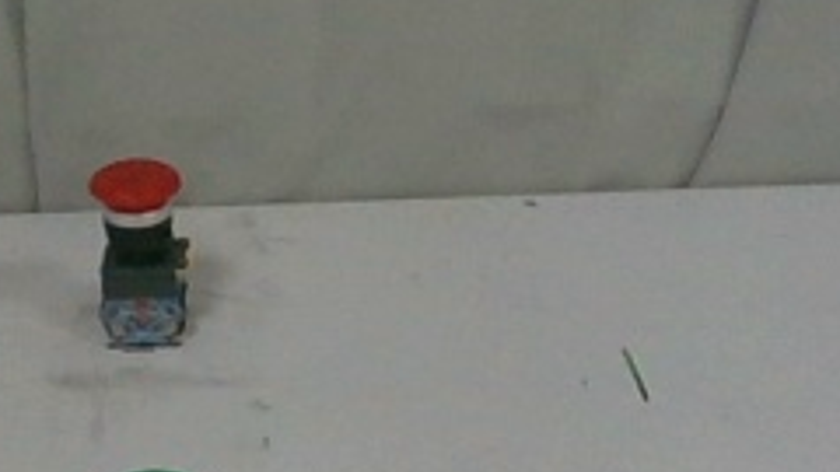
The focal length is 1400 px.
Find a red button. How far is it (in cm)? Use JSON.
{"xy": [138, 183], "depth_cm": 57.9}
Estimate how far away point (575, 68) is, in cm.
66.7
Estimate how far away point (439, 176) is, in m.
0.706
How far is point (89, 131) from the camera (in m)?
0.682
